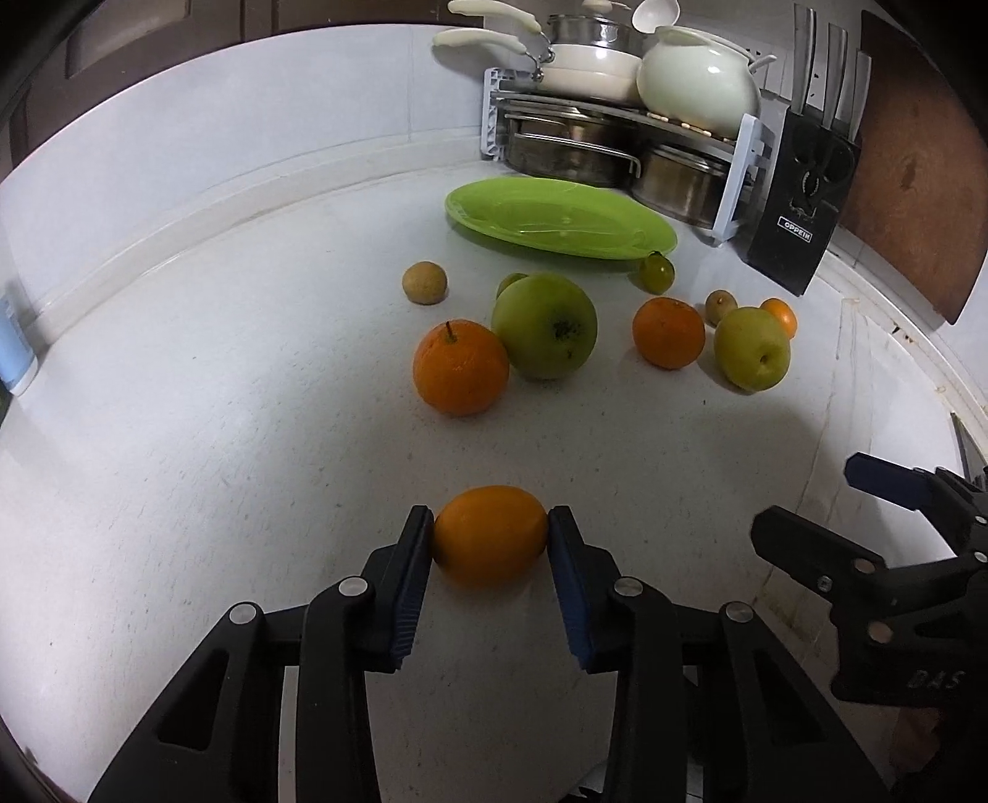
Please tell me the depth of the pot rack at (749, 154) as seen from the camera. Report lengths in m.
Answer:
0.256
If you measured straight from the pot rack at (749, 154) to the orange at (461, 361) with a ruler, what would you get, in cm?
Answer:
39.7
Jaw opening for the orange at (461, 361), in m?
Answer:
0.040
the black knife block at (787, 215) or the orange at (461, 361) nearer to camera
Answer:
orange
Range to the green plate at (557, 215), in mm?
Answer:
338
